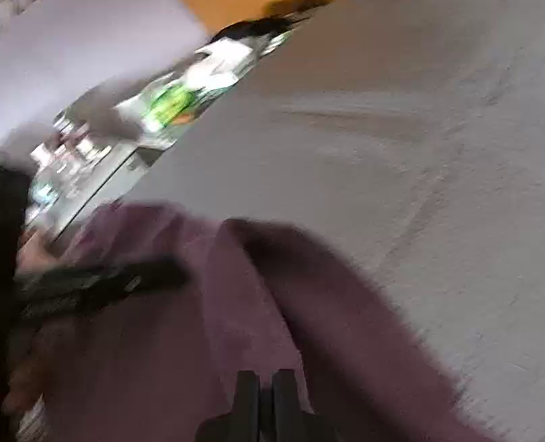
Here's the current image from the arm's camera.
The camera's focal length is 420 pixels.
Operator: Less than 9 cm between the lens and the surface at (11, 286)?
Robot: no
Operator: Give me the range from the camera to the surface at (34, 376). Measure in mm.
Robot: 260 mm
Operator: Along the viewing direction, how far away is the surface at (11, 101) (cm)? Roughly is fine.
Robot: 123 cm
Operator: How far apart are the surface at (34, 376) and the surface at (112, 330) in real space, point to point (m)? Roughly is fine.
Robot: 0.08 m
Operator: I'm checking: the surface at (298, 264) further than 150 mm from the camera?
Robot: yes
